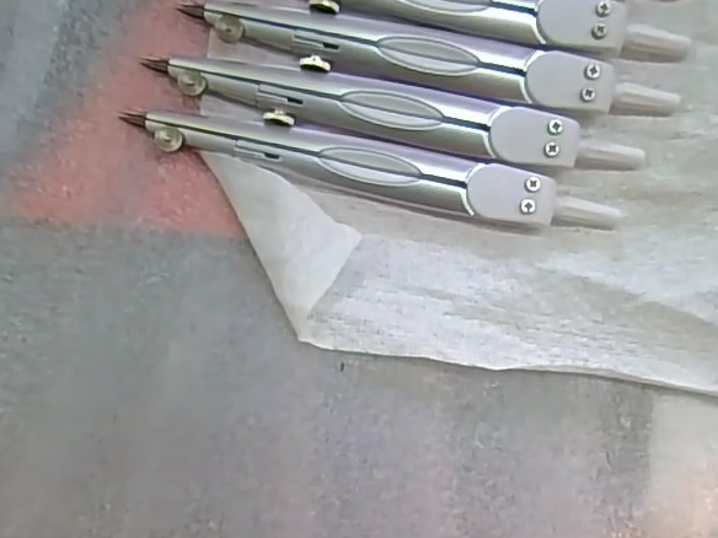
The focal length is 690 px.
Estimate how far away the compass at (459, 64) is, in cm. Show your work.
Edge pixels: (179, 10), (680, 98)
Actual size ≈ 13.3 cm
Apparent size = √((680 - 179)² + (98 - 10)²) = 509 px
Depth = focal length · actual size / apparent size = 690 · 13.3 / 509 = 18.0 cm
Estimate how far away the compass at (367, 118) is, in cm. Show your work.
Edge pixels: (142, 64), (643, 160)
Actual size ≈ 13.3 cm
Apparent size = √((643 - 142)² + (160 - 64)²) = 510 px
Depth = focal length · actual size / apparent size = 690 · 13.3 / 510 = 18.0 cm
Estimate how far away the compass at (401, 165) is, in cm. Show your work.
Edge pixels: (120, 117), (622, 215)
Actual size ≈ 13.3 cm
Apparent size = √((622 - 120)² + (215 - 117)²) = 511 px
Depth = focal length · actual size / apparent size = 690 · 13.3 / 511 = 18.0 cm
